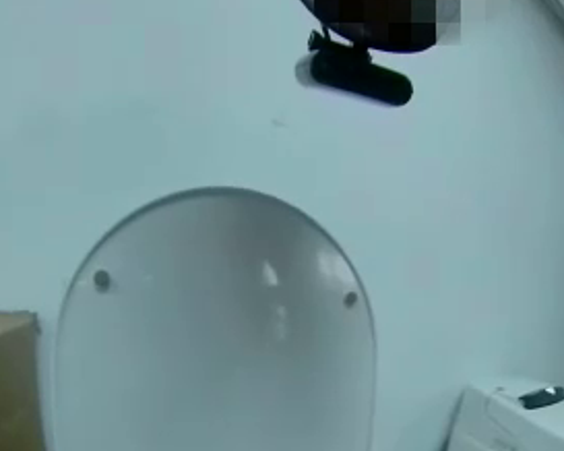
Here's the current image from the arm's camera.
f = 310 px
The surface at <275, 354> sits 0.313 m from the camera.
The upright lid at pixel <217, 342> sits 0.295 m from the camera.
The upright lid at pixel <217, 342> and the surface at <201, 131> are 0.402 m apart.
